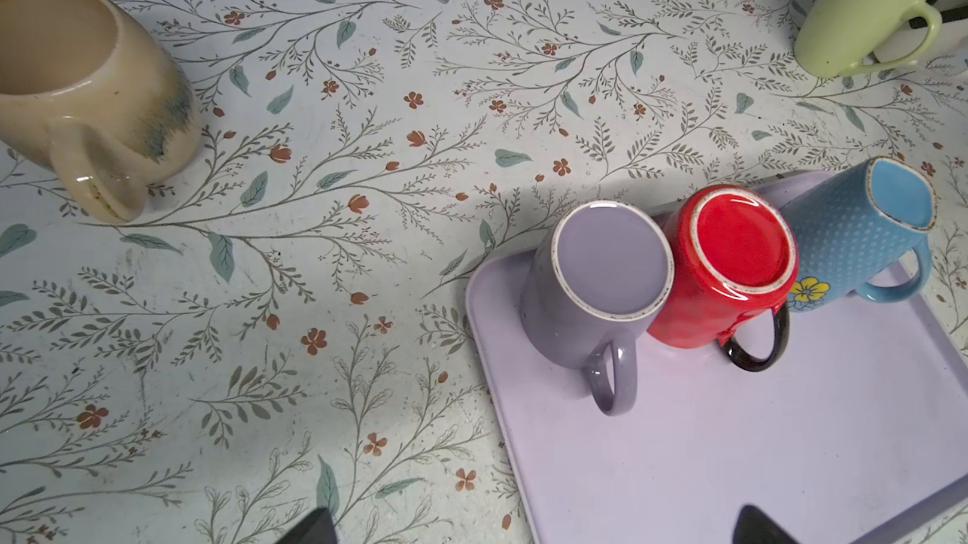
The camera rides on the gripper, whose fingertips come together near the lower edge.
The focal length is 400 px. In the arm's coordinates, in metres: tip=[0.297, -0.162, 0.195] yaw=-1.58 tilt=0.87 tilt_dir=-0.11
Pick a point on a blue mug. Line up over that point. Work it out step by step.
Blue mug: at (862, 218)
Spot straight below the gripper: (495, 502)
Error right in the image ≈ 0.224 m
Error up in the image ≈ 0.155 m
Image right, in the arm's axes = (cos(yaw), sin(yaw)) = (cos(-1.58), sin(-1.58)) = (-0.009, -1.000)
Image up, in the arm's axes = (-sin(yaw), cos(yaw)) = (1.000, -0.009)
Move = error right * image right + error up * image up = 0.224 * (-0.009, -1.000) + 0.155 * (1.000, -0.009) = (0.153, -0.225) m
Goal = tip + move = (0.297, -0.162) + (0.153, -0.225) = (0.450, -0.387) m
Length of the move = sqrt(0.153^2 + (-0.225)^2) = 0.272 m
Lined up already (within 0.02 m)? 0.272 >= 0.02, so no
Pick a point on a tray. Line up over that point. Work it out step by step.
Tray: at (862, 435)
Spot straight below the gripper: (495, 502)
Error right in the image ≈ 0.281 m
Error up in the image ≈ 0.041 m
Image right, in the arm's axes = (cos(yaw), sin(yaw)) = (cos(-1.58), sin(-1.58)) = (-0.009, -1.000)
Image up, in the arm's axes = (-sin(yaw), cos(yaw)) = (1.000, -0.009)
Move = error right * image right + error up * image up = 0.281 * (-0.009, -1.000) + 0.041 * (1.000, -0.009) = (0.038, -0.281) m
Goal = tip + move = (0.297, -0.162) + (0.038, -0.281) = (0.335, -0.443) m
Length of the move = sqrt(0.038^2 + (-0.281)^2) = 0.284 m
Lined up already (within 0.02 m)? 0.284 >= 0.02, so no
